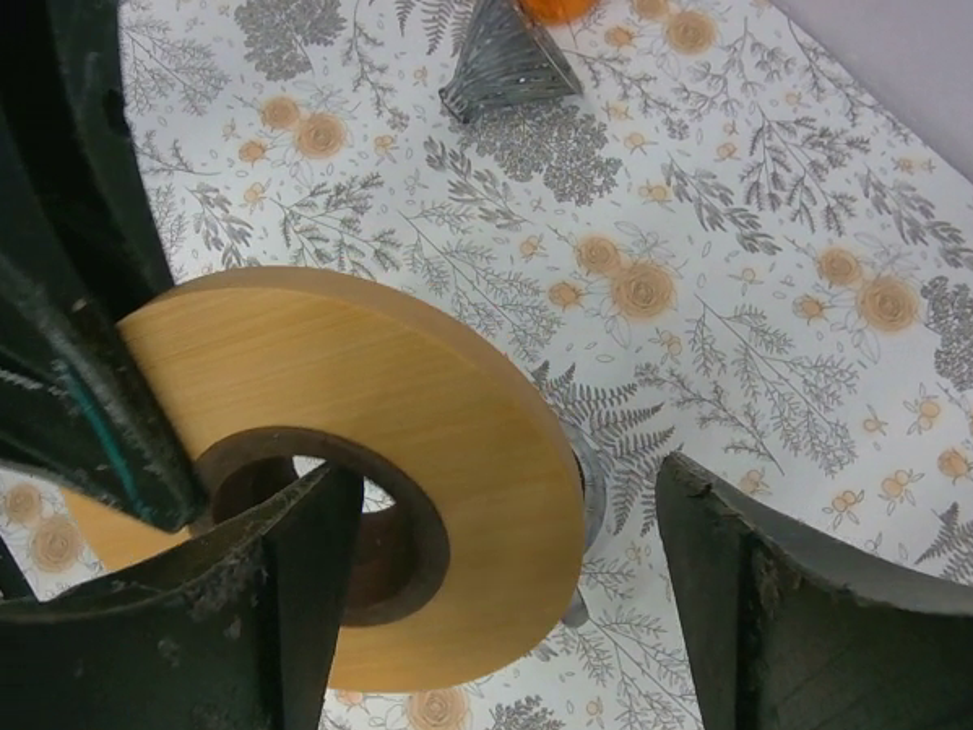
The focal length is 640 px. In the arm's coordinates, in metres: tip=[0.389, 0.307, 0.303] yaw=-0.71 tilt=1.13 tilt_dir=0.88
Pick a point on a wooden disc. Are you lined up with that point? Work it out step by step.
Wooden disc: at (333, 353)
Where the gripper would land if lowered straight down: (508, 467)
Gap right in the picture ≈ -0.030 m
Gap up in the picture ≈ 0.016 m
Picture right, in the arm's axes = (cos(yaw), sin(yaw)) = (cos(-0.71), sin(-0.71)) = (0.758, -0.652)
Picture up, in the arm's axes = (-sin(yaw), cos(yaw)) = (0.652, 0.758)
Move = gap right * picture right + gap up * picture up = -0.030 * (0.758, -0.652) + 0.016 * (0.652, 0.758) = (-0.012, 0.032) m
Goal = tip + move = (0.389, 0.307) + (-0.012, 0.032) = (0.377, 0.339) m
Length of the move = sqrt((-0.012)^2 + 0.032^2) = 0.034 m
Lined up (within 0.02 m)? 0.034 >= 0.02, so no
